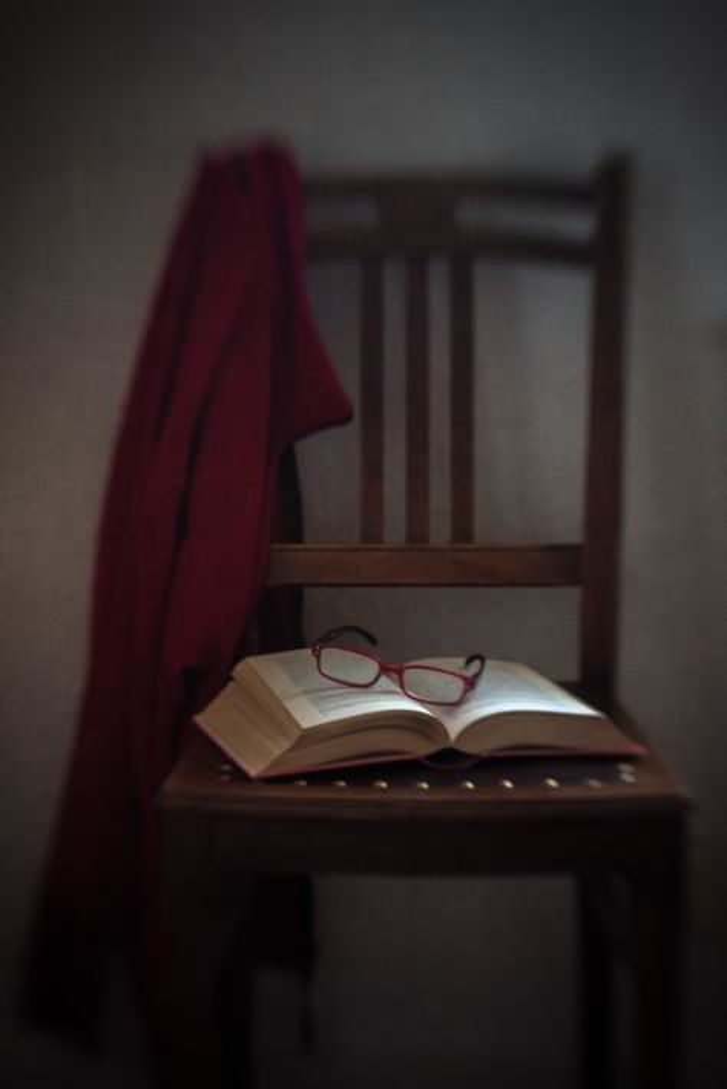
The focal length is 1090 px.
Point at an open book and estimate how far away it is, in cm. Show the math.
Location: (390, 720)
Opposite edges: (197, 717), (638, 747)
Size in pixels = sqrt((638 - 197)^2 + (747 - 717)^2) = 442 px
Real size ≈ 31.9 cm
Distance = focal length * real size / size in pixels = 1090 * 31.9 / 442 = 78.7 cm
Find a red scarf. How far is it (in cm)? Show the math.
Location: (181, 545)
Opposite edges: (59, 1023), (279, 152)
Size in pixels = sqrt((279 - 59)^2 + (1023 - 152)^2) = 898 px
Real size ≈ 78.3 cm
Distance = focal length * real size / size in pixels = 1090 * 78.3 / 898 = 95.0 cm
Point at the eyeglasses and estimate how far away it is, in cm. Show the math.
Location: (405, 675)
Opposite edges: (312, 652), (473, 687)
Size in pixels = sqrt((473 - 312)^2 + (687 - 652)^2) = 165 px
Real size ≈ 13.1 cm
Distance = focal length * real size / size in pixels = 1090 * 13.1 / 165 = 86.5 cm
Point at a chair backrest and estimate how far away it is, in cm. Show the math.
Location: (467, 244)
Opposite edges: (471, 180), (586, 690)
Size in pixels = sqrt((586 - 471)^2 + (690 - 180)^2) = 523 px
Real size ≈ 47.4 cm
Distance = focal length * real size / size in pixels = 1090 * 47.4 / 523 = 98.8 cm
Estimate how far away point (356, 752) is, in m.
0.77
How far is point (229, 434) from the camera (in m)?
0.94
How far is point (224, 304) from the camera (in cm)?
95.2
